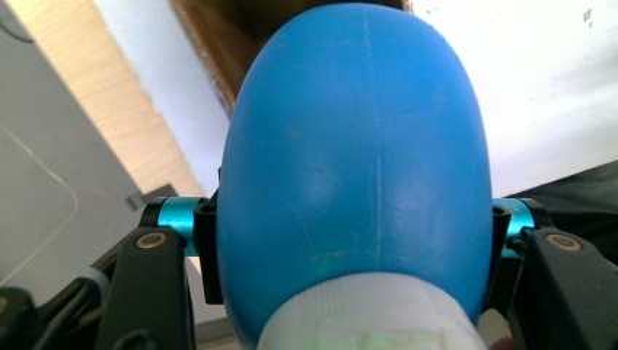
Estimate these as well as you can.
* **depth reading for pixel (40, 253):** 1365 millimetres
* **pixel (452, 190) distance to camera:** 65 millimetres
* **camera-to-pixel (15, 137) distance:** 1155 millimetres
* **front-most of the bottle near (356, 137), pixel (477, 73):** The bottle near (356, 137)
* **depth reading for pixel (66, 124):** 1132 millimetres
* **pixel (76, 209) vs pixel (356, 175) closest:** Pixel (356, 175)
